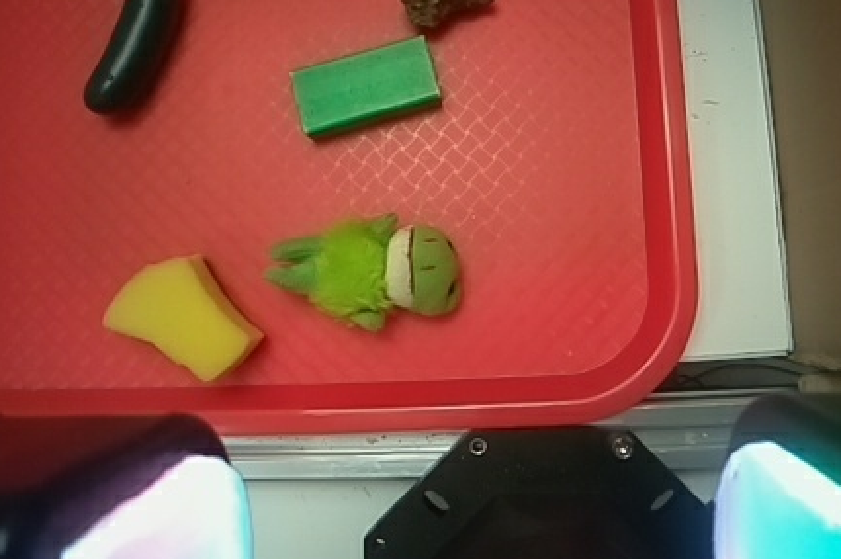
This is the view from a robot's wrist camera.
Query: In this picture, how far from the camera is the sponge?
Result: ~26.9 cm.
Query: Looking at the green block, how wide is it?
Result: ~3.1 cm.
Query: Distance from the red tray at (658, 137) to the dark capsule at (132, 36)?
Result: ~23.9 cm.
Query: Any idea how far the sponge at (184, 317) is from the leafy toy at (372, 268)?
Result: ~8.4 cm.
